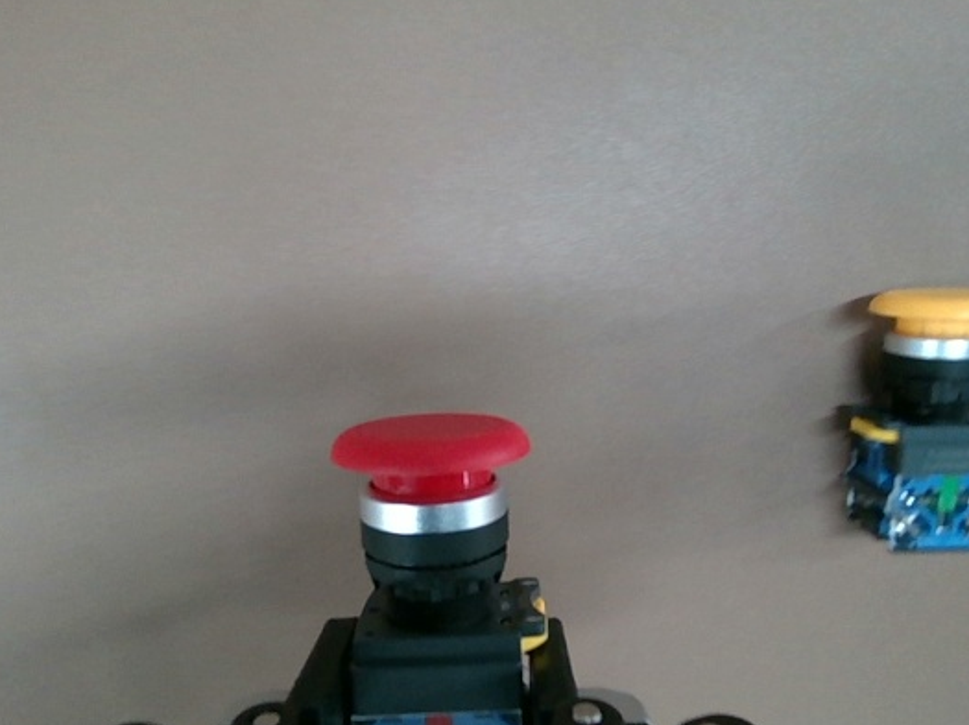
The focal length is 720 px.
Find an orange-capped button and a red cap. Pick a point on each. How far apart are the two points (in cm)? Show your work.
Orange-capped button: at (933, 421), depth: about 20.8 cm
Red cap: at (430, 447), depth: about 13.5 cm
Difference across the image: about 14.1 cm
Depth difference = 20.8 - 13.5 = 7.3 cm
Straight-line distance = sqrt(difference across the image^2 + depth difference^2) = sqrt(14.1^2 + 7.3^2) = 15.9 cm
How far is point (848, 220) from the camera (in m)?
0.22
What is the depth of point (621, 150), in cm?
21.8
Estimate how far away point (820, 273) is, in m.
0.23
